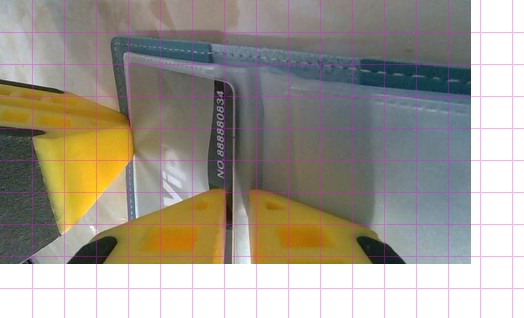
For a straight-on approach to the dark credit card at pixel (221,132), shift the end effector 5 mm to the left and 20 mm up.
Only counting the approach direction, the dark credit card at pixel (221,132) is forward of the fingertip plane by 10 mm.
